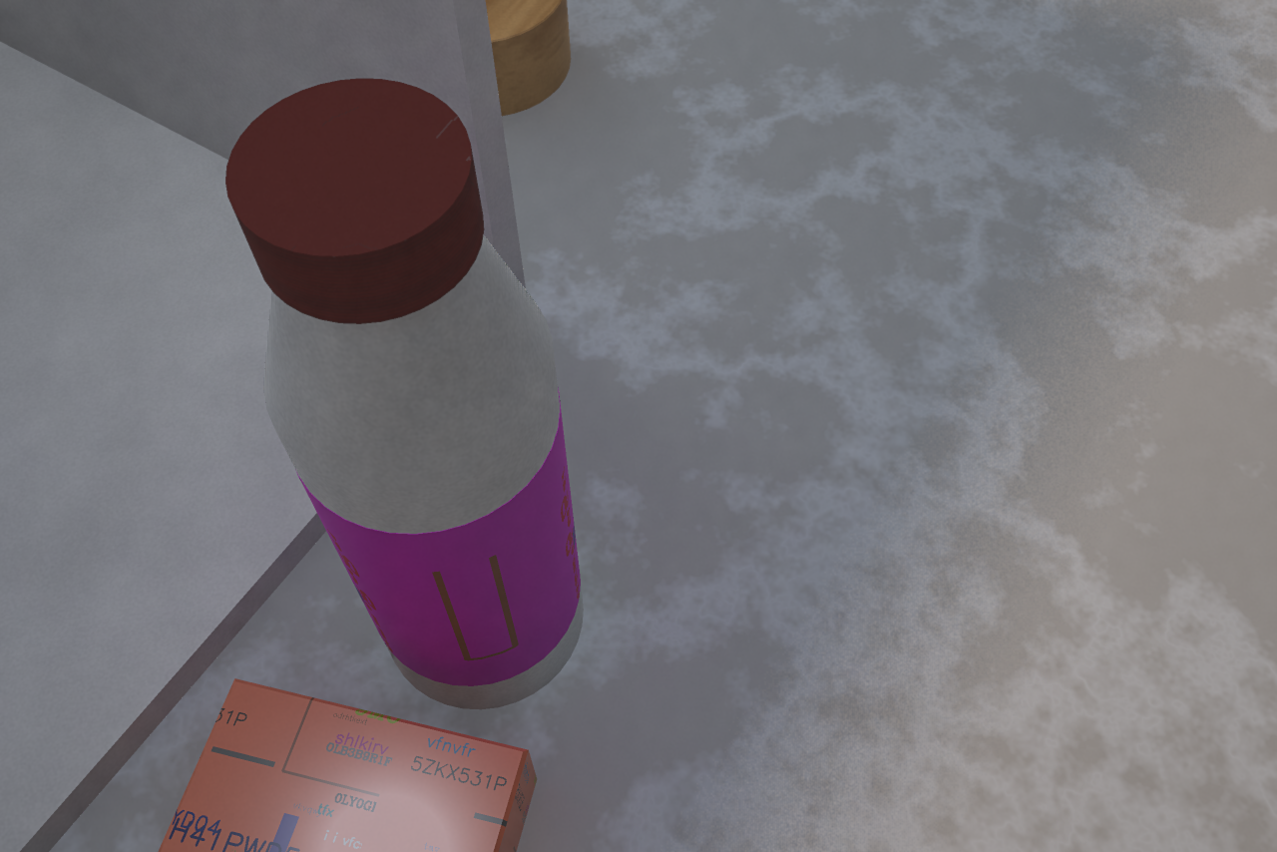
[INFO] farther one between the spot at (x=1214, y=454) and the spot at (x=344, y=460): spot at (x=1214, y=454)
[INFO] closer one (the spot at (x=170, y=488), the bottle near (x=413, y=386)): bottle near (x=413, y=386)
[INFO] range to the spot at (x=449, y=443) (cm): 16.4
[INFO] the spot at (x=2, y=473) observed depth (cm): 27.1
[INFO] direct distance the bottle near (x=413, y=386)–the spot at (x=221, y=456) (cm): 13.6
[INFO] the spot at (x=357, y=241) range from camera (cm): 13.6
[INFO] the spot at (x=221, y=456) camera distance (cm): 27.3
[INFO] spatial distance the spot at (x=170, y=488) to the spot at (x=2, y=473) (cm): 4.0
